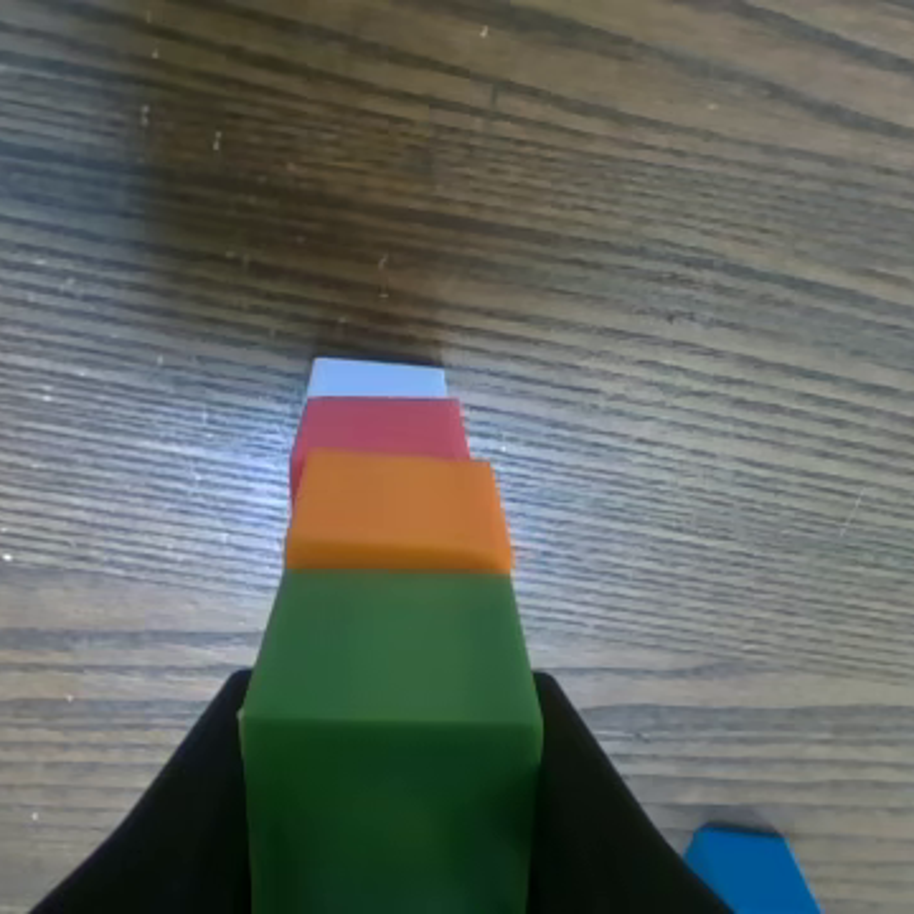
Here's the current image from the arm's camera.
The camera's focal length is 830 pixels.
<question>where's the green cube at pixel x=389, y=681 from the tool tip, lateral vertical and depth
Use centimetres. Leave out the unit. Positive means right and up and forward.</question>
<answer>+0.0, +1.5, -1.0</answer>
